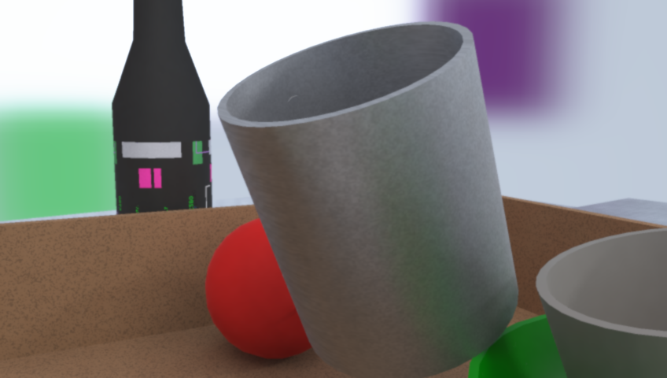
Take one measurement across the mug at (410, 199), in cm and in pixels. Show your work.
Physical size ~ 7.6 cm
Opposite edges: (263, 227), (498, 184)
Apparent size = sqrt((498 - 263)**2 + (227 - 184)**2) = 239 px
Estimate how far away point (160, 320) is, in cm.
34.9
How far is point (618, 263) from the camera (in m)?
0.21
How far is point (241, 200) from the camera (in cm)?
520.9
